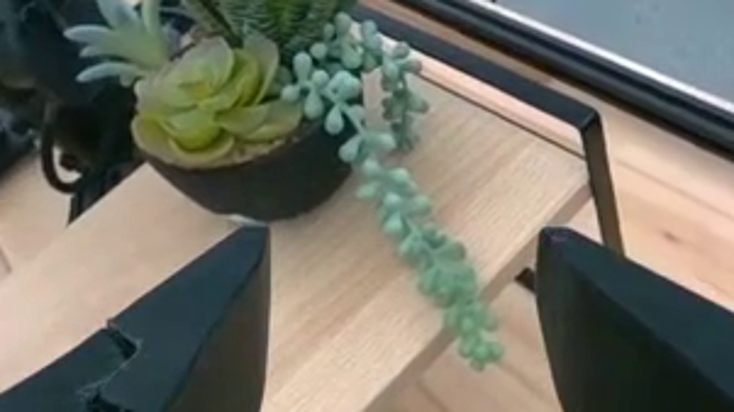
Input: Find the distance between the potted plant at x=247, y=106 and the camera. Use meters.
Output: About 0.315 meters.
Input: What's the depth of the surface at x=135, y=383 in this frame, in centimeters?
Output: About 6.5 centimeters.
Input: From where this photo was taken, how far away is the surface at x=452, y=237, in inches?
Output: About 12.8 inches.
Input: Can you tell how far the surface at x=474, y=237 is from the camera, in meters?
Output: About 0.326 meters.
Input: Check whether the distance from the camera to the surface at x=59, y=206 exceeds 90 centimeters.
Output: No.
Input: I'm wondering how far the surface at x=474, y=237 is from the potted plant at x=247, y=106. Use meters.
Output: About 0.105 meters.
